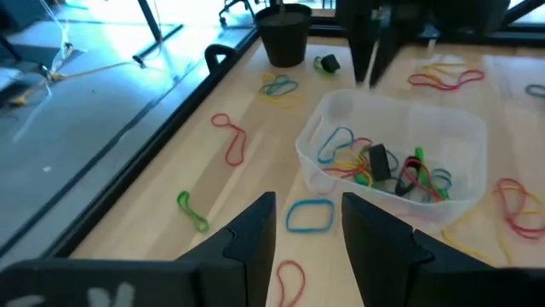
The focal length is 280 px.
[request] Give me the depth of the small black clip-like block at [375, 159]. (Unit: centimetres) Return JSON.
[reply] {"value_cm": 36.5}
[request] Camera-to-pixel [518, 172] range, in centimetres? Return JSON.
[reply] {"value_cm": 35.8}
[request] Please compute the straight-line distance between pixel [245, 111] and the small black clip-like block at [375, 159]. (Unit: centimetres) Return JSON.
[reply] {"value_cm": 25.6}
